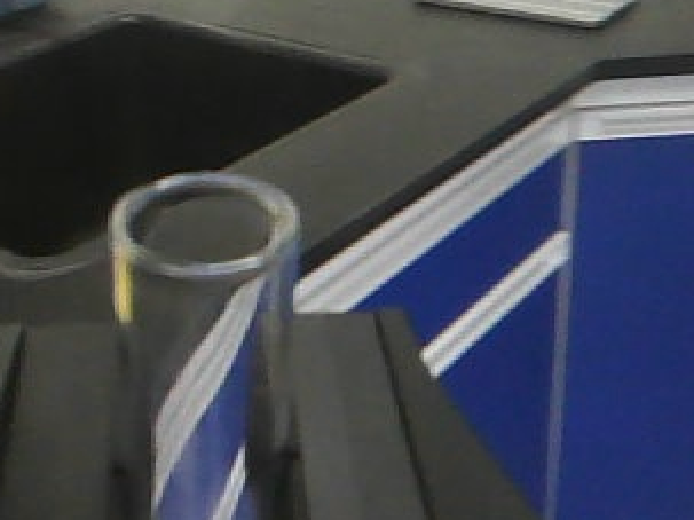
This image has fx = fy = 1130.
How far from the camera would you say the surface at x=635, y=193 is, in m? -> roughly 1.303 m
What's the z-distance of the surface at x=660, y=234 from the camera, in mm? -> roughly 1335 mm
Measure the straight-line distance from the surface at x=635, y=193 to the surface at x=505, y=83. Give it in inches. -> roughly 10.1 in
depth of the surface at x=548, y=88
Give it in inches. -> roughly 44.1 in
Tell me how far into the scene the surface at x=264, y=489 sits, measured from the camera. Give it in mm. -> roughly 101 mm
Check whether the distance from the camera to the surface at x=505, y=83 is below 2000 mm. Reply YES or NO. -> YES
